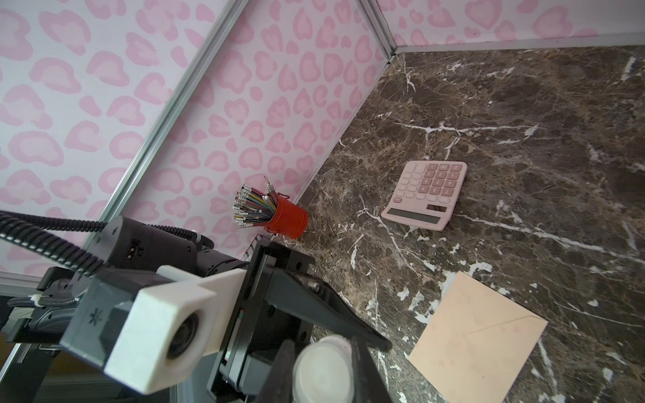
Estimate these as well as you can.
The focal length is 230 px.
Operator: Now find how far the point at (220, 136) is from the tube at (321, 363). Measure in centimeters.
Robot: About 63.2 centimetres.
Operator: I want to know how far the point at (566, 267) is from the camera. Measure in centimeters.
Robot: About 29.5 centimetres.
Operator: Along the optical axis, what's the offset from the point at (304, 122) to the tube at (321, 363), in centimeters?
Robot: About -62.6 centimetres.
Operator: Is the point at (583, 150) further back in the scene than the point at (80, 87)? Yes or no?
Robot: No.
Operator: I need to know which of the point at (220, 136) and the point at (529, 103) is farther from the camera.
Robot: The point at (220, 136).
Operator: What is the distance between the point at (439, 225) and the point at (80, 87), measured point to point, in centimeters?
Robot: About 72.5 centimetres.
